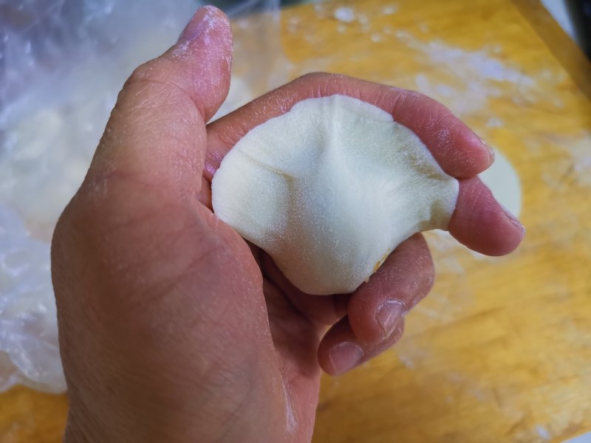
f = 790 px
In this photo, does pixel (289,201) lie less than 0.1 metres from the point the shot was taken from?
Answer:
No
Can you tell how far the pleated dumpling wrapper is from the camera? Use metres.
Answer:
Looks like 0.234 metres.
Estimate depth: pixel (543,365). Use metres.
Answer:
That's 0.312 metres.
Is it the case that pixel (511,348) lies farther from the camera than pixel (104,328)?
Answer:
Yes
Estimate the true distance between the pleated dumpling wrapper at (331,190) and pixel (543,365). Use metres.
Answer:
About 0.134 metres.
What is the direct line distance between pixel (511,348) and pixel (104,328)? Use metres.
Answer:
Best guess: 0.175 metres.
